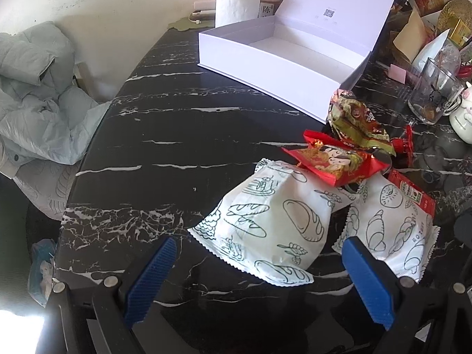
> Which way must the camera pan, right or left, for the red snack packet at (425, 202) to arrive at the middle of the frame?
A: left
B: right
B
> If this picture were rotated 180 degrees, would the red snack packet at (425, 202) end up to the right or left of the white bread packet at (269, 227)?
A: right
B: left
B
